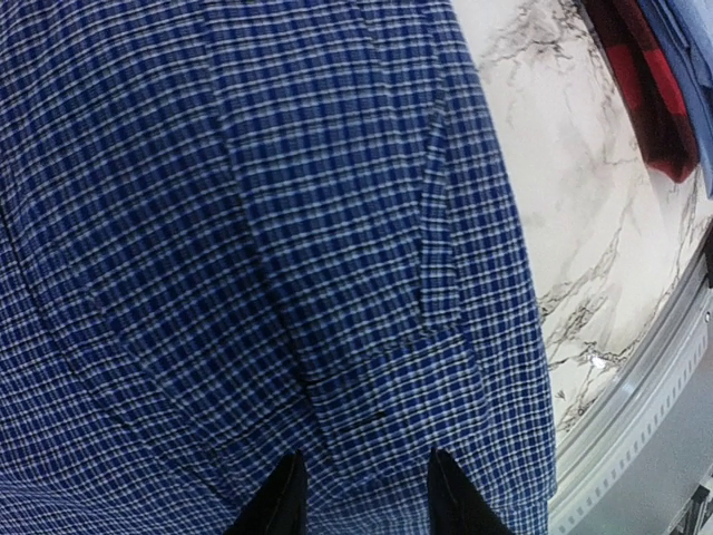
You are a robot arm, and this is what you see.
### Along the approach axis only, how far from the fingertips to the red cloth located at (652, 95)?
125 millimeters

### In the gripper frame, how far must I translate up or down so I'm aligned with the red cloth located at (652, 95)?
Up by 117 millimeters

### What is the lateral distance, with direction, from the gripper tips to the red cloth located at (652, 95)?
Right by 167 millimeters

